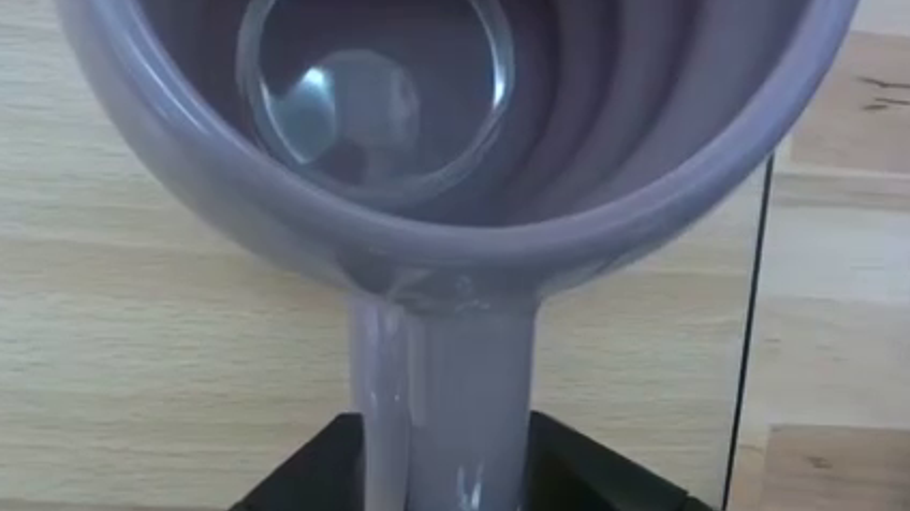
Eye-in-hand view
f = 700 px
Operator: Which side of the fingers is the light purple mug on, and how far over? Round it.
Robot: 1cm right
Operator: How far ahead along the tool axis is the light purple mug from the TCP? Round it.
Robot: Around 9cm
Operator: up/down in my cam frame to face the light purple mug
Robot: Up
